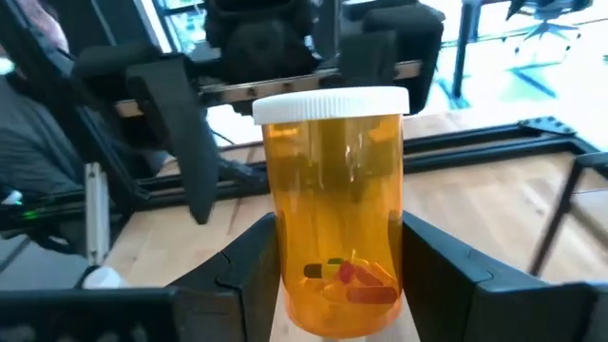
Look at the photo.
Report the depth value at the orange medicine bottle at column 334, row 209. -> 8.4 centimeters
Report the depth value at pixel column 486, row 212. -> 41.0 centimeters
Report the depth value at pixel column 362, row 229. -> 8.5 centimeters
